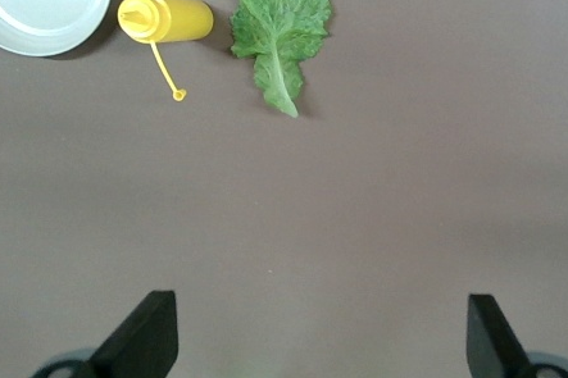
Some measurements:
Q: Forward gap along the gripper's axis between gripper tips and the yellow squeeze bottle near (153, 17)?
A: 30.1 centimeters
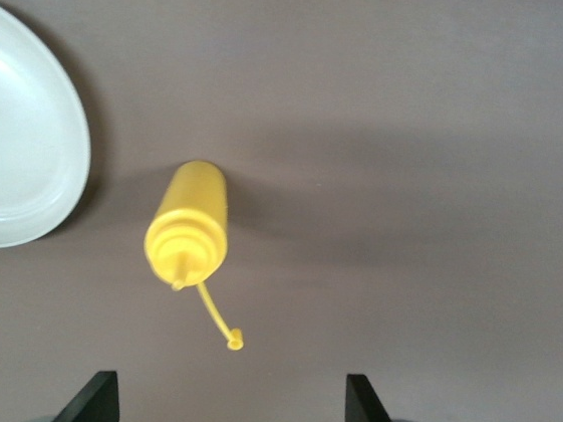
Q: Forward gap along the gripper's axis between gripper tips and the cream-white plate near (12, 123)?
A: 17.3 centimeters
